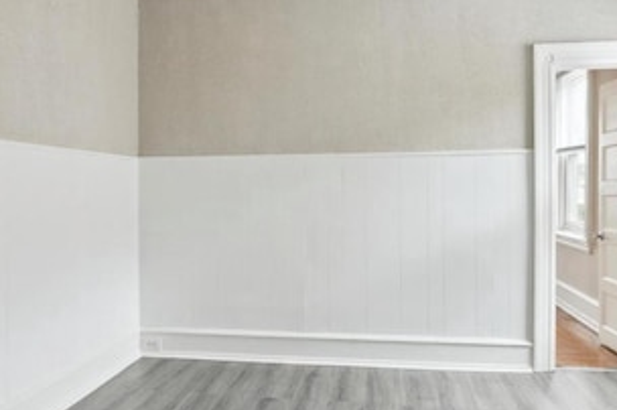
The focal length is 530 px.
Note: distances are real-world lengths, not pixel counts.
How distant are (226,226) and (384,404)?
5.20ft

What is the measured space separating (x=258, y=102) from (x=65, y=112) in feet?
4.25

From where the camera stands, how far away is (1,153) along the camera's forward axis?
2.39m

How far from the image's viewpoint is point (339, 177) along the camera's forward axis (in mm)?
3647

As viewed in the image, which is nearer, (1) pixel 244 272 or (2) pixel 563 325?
(1) pixel 244 272

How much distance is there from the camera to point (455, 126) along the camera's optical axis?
3.56 metres

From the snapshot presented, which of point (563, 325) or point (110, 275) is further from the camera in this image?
point (563, 325)

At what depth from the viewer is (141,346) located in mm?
3790

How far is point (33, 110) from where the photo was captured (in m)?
2.63

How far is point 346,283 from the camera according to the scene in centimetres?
365

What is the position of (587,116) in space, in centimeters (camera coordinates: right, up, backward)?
(234, 75, -452)

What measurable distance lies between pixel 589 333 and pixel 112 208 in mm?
3899

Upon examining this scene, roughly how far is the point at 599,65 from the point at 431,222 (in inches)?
57.8

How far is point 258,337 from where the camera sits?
12.2 ft

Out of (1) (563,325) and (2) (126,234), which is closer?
(2) (126,234)

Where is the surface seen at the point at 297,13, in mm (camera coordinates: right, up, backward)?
(-85, 1342, -3648)

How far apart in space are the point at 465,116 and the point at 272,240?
1.55 metres

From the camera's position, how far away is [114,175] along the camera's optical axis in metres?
3.48

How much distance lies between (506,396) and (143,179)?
276 cm

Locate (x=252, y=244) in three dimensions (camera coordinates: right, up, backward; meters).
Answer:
(-0.40, -0.27, -3.73)

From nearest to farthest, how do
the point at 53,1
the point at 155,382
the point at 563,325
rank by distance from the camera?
the point at 53,1 < the point at 155,382 < the point at 563,325

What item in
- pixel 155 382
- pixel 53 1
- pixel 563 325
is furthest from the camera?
pixel 563 325

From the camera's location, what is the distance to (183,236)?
3.79 meters
